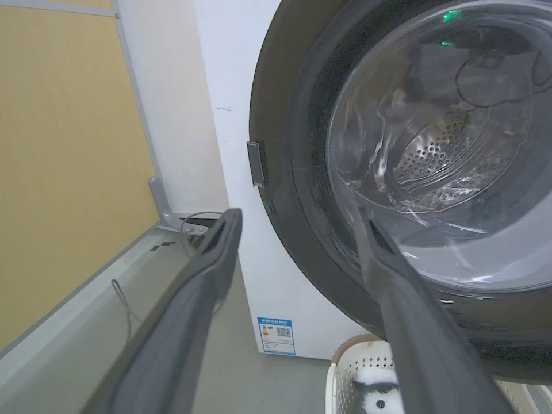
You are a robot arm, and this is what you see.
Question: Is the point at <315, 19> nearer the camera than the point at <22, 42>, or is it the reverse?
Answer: point at <315, 19>

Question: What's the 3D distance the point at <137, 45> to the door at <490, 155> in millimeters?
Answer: 1002

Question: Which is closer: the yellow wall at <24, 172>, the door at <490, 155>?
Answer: door

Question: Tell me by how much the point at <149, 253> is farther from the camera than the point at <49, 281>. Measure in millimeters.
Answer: 338

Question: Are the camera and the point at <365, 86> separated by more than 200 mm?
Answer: yep

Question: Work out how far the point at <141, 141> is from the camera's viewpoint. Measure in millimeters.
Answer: 1008

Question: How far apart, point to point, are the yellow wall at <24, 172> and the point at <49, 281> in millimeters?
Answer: 282

